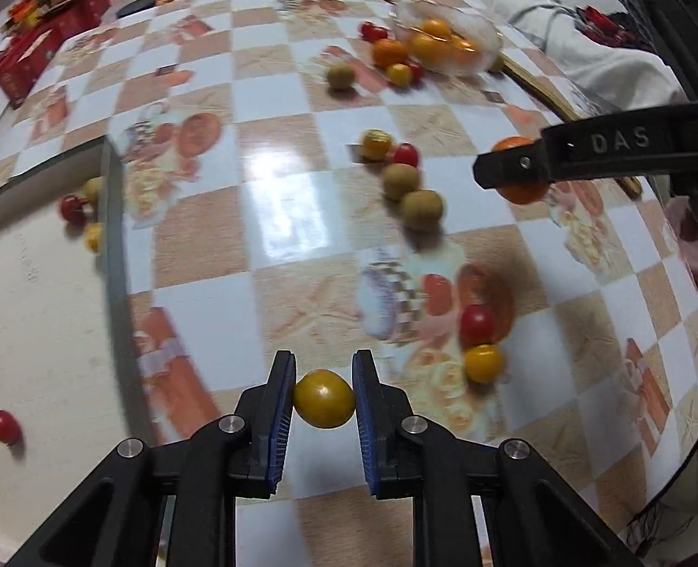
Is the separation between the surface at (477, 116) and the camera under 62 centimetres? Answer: Yes.
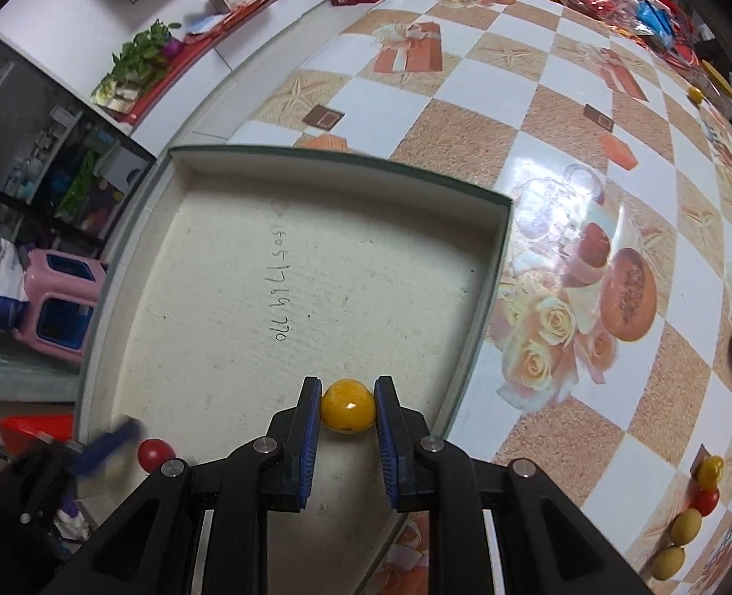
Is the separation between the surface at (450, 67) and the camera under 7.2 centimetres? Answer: No.
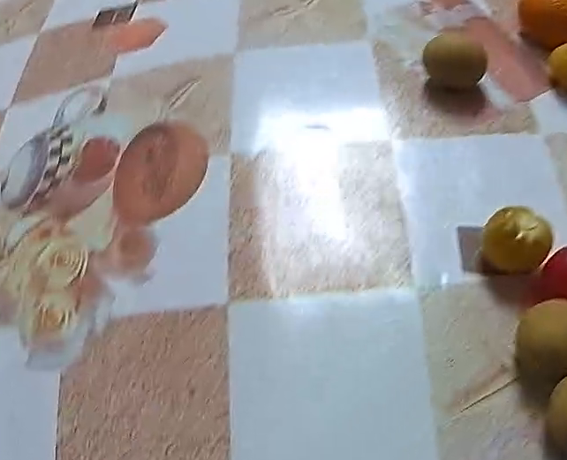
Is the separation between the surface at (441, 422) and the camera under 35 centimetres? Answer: Yes.
